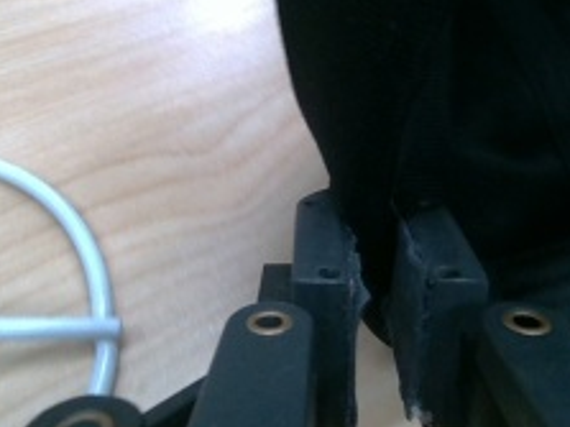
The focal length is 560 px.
<question>What's the camera depth reading for the spot at pixel x=285, y=239? Use meters.</question>
<answer>Roughly 0.172 metres.</answer>
<question>Between the spot at pixel x=126, y=14 and the spot at pixel x=3, y=423, which is nearer the lens?</question>
<answer>The spot at pixel x=3, y=423.</answer>
<question>Who's farther from the camera here, the spot at pixel x=57, y=39 or the spot at pixel x=233, y=295?</question>
<answer>The spot at pixel x=57, y=39.</answer>
<question>In this photo, does the spot at pixel x=49, y=343 lie less than 0.09 metres from the point the shot was taken from?</question>
<answer>Nope.</answer>
<question>Depth of the spot at pixel x=26, y=256 from the viewer? Use meters.</question>
<answer>Roughly 0.163 metres.</answer>
